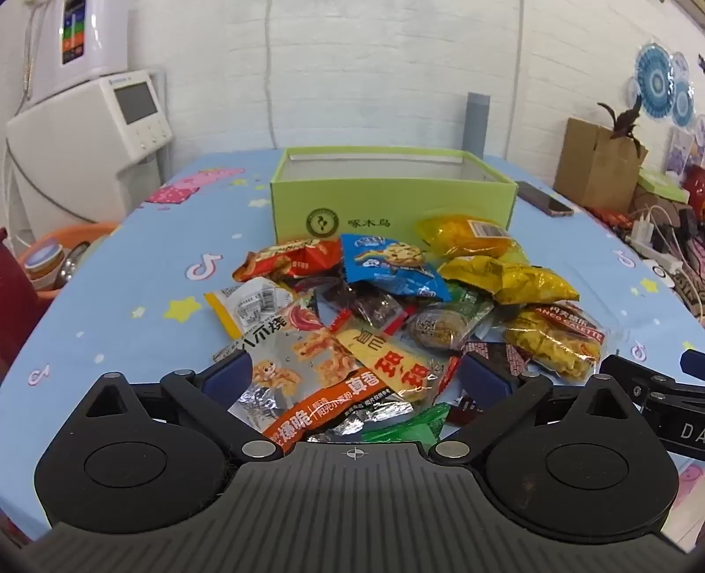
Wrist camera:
Verify: the surface at x=187, y=92 has smaller depth from the camera than the surface at x=434, y=484. Return a boolean.
false
Identify the one closer to the camera: the surface at x=543, y=277 or the surface at x=528, y=452.
Should be the surface at x=528, y=452.
Range to the surface at x=579, y=197?
Looks like 0.808m.
Could you work out the distance between the surface at x=540, y=50 and the surface at x=187, y=92?
Straight line: 0.989m.
Find the depth of the surface at x=287, y=88.
Approximately 0.718m.
Has the surface at x=540, y=50 got more than 0.3m of space between it and the camera? Return a boolean.
true
Can you measure the surface at x=287, y=88 to the surface at x=434, y=484?
The distance is about 0.862m.
